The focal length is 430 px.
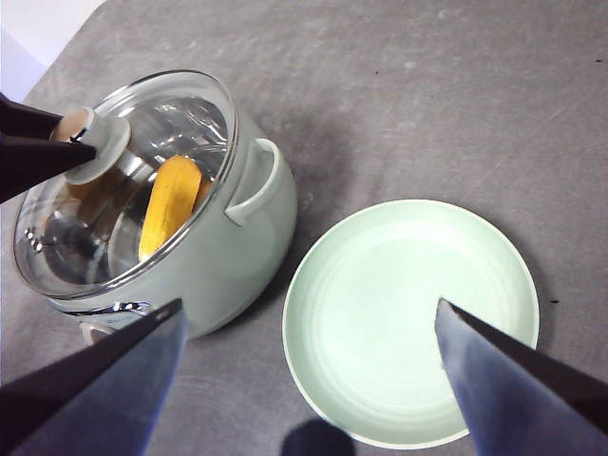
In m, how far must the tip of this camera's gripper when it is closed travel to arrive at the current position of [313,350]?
0.248

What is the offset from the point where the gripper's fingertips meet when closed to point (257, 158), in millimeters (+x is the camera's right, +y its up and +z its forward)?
(-45, 83, 222)

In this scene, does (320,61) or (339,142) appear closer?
(339,142)

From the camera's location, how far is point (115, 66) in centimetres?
82.4

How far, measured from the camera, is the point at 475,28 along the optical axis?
49.0 cm

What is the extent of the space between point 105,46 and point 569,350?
967 millimetres

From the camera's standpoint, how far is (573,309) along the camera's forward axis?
0.312 meters

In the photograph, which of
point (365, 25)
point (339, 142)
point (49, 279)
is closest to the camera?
point (49, 279)

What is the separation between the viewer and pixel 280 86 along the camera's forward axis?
583mm

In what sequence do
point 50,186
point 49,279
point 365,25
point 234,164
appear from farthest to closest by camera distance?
1. point 365,25
2. point 50,186
3. point 49,279
4. point 234,164

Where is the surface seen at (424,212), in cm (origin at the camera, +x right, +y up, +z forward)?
(9.9, 1.3, 37.6)

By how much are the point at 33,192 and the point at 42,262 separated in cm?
7.9

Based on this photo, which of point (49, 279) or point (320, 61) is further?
point (320, 61)

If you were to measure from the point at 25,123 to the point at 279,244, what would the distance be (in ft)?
0.772

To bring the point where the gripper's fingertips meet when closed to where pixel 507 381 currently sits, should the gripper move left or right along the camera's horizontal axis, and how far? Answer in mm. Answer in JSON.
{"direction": "right", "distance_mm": 35}

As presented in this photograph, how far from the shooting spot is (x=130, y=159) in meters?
0.454

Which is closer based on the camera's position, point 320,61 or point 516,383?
point 516,383

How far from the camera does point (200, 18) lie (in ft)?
2.569

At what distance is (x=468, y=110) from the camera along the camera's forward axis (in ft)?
1.434

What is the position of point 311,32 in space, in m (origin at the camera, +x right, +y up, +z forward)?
(-0.001, 0.279, 0.618)

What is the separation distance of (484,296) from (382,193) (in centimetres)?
14.5

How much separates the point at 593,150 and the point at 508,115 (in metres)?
0.083

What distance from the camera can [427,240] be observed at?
0.376m

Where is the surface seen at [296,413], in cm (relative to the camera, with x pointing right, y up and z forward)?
(-1.2, -15.5, 35.6)

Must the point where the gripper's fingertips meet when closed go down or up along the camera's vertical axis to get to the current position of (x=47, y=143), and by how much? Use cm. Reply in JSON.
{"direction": "up", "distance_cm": 8.8}

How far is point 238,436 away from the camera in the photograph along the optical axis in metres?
0.367

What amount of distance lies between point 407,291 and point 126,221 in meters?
0.304
